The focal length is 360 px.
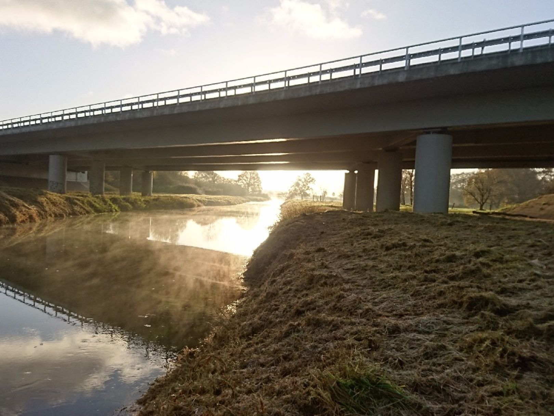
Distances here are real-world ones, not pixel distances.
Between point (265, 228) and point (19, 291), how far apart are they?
24227mm

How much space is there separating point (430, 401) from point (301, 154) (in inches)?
1328

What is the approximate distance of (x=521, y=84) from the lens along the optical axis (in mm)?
17906

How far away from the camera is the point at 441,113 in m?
20.4

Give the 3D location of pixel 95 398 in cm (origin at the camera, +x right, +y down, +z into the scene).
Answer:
(-298, 312, 598)

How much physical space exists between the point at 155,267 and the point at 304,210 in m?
13.9

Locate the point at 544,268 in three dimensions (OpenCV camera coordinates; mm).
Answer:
(5725, 1293, 7785)

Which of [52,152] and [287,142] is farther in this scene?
[52,152]

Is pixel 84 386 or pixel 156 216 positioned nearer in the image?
pixel 84 386

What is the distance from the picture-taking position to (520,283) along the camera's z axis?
6.95 meters

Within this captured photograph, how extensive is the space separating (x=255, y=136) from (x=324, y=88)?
763 cm

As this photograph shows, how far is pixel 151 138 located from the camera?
117 ft

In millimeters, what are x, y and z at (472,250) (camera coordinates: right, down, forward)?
(5020, 1091, 9375)

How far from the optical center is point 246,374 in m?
5.54

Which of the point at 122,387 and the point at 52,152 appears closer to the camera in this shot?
the point at 122,387

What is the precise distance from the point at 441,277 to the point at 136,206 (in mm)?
48415

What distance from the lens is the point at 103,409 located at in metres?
5.69

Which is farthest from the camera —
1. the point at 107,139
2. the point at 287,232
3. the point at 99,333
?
the point at 107,139

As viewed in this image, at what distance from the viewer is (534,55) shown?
1617cm

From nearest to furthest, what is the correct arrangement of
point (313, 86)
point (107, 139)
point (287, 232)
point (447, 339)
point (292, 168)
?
point (447, 339) → point (287, 232) → point (313, 86) → point (107, 139) → point (292, 168)

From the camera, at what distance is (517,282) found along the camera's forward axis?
23.3 feet

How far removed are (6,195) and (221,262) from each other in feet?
86.8

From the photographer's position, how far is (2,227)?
27844mm
